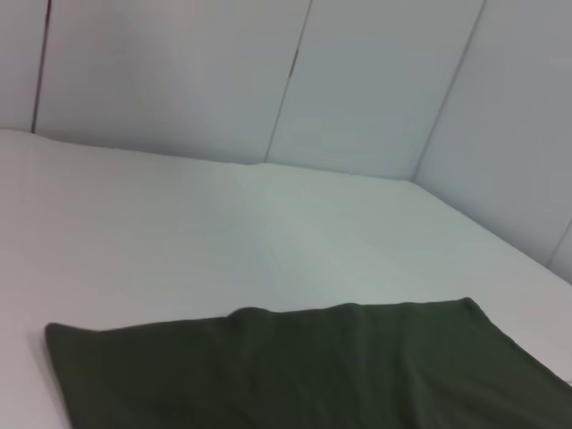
### Is the gap between the camera and pixel (15, 121) smaller than 33 centimeters?
[A] No
[B] Yes
A

### For the log: distance between the shirt seen at (295, 366) and pixel (86, 118)?
[A] 53.3 centimeters
[B] 25.9 centimeters
A

### Could you estimate how far pixel (22, 327) is from the camera?
[A] 42.8 centimeters
[B] 24.6 centimeters
A

### Does the shirt seen at (295, 366) fall at a range of less than 21 centimeters from the camera?
[A] No
[B] Yes
A

